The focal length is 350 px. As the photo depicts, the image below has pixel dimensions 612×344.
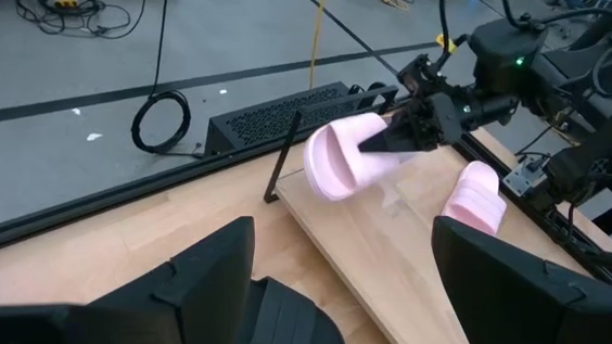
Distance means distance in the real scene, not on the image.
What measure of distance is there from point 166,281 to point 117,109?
196.8 centimetres

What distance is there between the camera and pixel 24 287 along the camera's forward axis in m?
0.37

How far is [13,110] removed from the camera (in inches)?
62.11

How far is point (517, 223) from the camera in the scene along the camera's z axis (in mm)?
748

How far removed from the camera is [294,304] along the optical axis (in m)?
0.40

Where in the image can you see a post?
[280, 161]

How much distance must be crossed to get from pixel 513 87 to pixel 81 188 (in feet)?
5.12

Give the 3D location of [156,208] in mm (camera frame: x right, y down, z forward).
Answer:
(-202, 50, 480)

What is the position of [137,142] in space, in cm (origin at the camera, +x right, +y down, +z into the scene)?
(-71.9, -12.5, 151.3)

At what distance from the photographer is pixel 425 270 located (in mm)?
505

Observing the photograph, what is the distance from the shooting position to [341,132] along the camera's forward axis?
46.2 cm

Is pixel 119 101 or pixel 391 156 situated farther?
pixel 119 101

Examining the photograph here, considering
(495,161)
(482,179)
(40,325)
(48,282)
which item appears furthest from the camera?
(495,161)

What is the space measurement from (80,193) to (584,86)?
5.296 feet

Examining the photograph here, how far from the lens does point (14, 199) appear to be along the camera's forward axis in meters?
1.33

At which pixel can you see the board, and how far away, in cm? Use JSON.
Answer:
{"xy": [400, 258], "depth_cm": 50.2}

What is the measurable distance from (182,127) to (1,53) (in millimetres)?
990

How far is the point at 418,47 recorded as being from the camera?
361.8 cm

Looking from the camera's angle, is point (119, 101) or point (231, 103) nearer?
point (119, 101)
